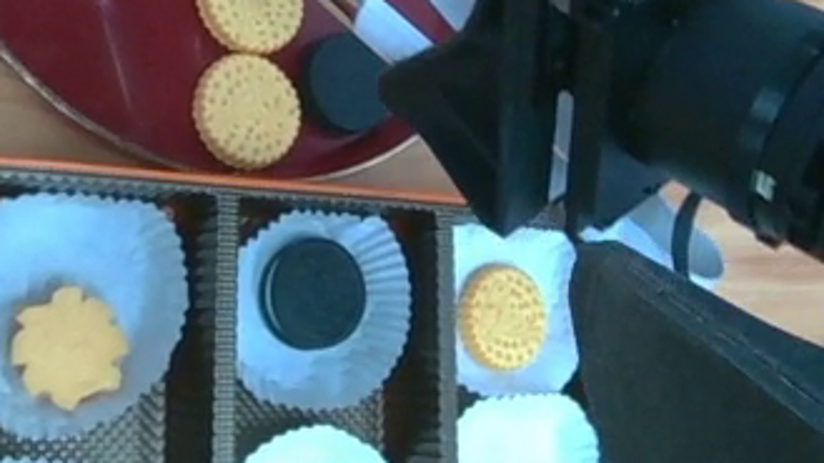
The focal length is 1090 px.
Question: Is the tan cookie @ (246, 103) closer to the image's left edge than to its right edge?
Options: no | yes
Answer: yes

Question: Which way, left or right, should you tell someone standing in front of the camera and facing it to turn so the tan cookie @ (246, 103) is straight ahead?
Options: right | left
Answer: right

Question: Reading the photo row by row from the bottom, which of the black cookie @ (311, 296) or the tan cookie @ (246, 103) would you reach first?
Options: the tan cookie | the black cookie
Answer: the black cookie

